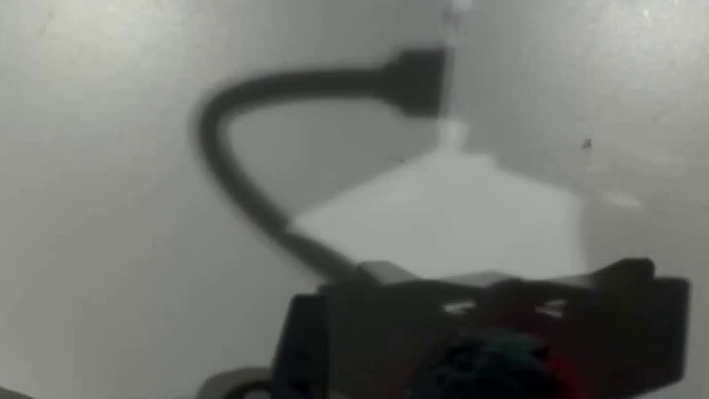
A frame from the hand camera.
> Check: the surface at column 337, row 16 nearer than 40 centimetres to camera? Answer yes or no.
Yes.
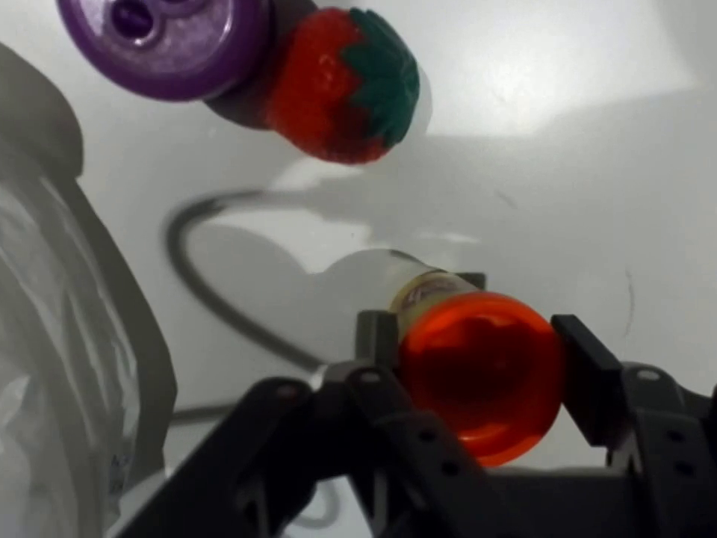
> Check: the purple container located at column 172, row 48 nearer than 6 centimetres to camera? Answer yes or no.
No.
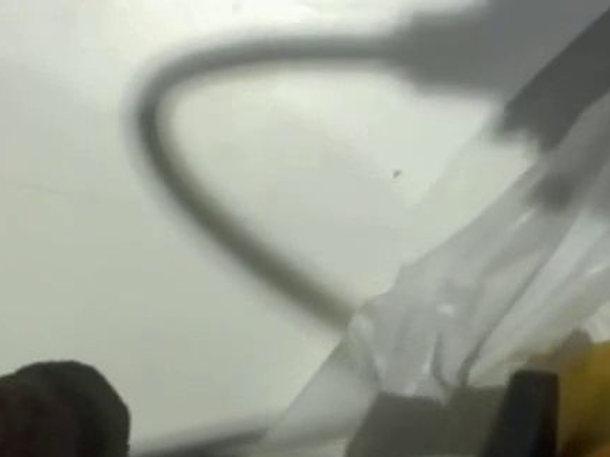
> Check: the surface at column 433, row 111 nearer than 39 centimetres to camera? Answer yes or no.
Yes.
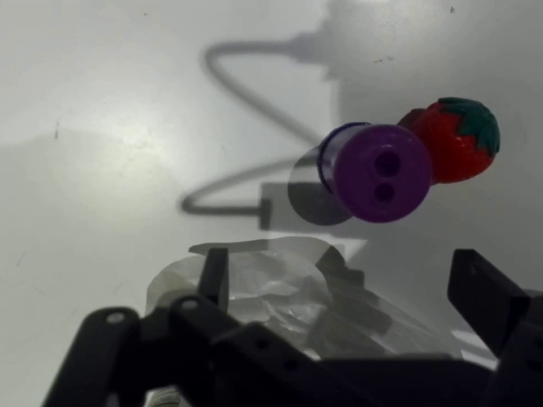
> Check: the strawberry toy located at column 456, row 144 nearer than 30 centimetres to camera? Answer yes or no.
Yes.
